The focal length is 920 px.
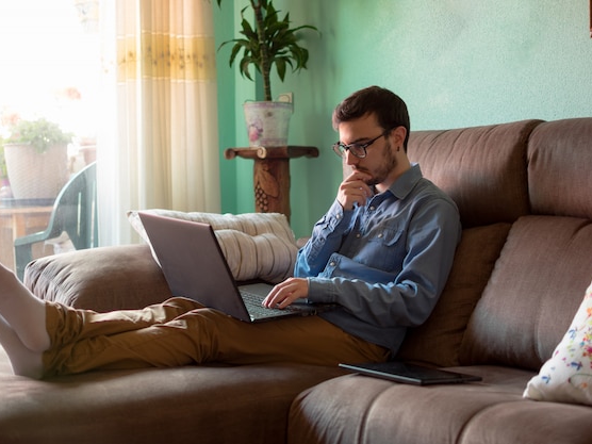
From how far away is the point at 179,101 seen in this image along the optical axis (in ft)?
12.3

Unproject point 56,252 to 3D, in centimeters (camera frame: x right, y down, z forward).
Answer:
(-97, 13, 374)

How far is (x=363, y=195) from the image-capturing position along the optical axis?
8.20ft

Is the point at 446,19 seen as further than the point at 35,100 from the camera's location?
No

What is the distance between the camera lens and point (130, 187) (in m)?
3.71

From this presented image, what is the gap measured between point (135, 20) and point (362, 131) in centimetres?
158

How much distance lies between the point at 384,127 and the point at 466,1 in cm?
67

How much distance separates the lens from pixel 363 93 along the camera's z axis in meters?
2.47

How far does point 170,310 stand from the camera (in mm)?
2321

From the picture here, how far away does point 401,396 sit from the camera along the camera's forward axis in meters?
1.81

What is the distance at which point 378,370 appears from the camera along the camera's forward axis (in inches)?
79.0

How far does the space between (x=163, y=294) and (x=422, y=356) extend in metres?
0.77

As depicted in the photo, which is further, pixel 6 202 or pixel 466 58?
pixel 6 202

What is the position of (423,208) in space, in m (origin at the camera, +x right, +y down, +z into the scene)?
(0.33, -0.04, 2.36)

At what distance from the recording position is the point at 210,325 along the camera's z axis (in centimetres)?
222

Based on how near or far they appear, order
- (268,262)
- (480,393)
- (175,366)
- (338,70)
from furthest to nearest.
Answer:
(338,70)
(268,262)
(175,366)
(480,393)

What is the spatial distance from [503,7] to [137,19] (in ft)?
5.17

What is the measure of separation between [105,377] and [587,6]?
5.20 ft

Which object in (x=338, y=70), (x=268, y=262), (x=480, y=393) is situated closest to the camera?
(x=480, y=393)

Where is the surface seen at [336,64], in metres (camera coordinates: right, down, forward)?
(0.16, -0.60, 3.50)

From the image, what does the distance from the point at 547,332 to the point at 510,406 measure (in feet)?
1.33

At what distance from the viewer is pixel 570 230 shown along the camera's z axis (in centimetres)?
214

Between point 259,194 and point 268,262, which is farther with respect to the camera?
point 259,194
